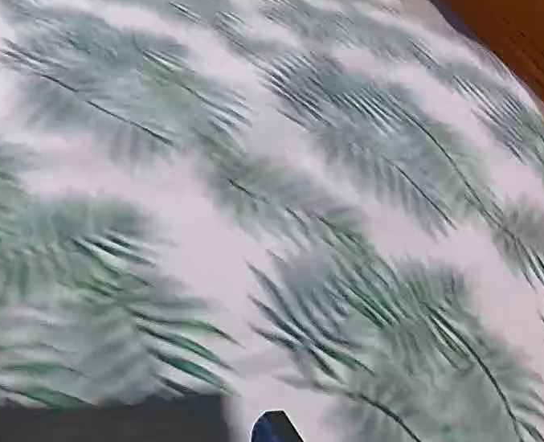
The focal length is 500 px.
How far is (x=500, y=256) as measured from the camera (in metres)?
0.32

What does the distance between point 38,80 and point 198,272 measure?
187 mm

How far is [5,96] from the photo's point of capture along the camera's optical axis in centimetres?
28.6

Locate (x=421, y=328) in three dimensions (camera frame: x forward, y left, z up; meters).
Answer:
(0.266, -0.086, -0.056)

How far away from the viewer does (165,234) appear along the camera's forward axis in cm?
24.9

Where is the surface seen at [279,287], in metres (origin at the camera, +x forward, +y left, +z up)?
(0.248, -0.004, -0.033)

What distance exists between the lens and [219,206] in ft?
0.90

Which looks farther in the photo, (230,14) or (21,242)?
(230,14)

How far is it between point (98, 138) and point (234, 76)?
0.14 meters

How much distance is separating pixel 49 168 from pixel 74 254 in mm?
63

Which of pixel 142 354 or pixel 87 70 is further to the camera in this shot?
pixel 87 70

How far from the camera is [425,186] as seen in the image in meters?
0.35

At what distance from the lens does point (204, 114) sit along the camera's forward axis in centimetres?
32.9

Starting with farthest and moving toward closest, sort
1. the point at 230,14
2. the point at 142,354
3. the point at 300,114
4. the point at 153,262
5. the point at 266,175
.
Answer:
the point at 230,14 → the point at 300,114 → the point at 266,175 → the point at 153,262 → the point at 142,354

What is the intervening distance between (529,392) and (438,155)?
0.19m

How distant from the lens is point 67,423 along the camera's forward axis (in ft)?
0.51

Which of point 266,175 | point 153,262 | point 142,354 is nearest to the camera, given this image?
point 142,354

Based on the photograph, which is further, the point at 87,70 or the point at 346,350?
the point at 87,70

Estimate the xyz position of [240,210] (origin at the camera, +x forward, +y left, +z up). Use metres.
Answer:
(0.276, 0.017, 0.006)

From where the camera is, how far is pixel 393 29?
53.5cm

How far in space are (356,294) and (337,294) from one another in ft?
0.04

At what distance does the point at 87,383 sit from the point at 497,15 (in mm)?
1064

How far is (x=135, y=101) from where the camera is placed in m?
0.32
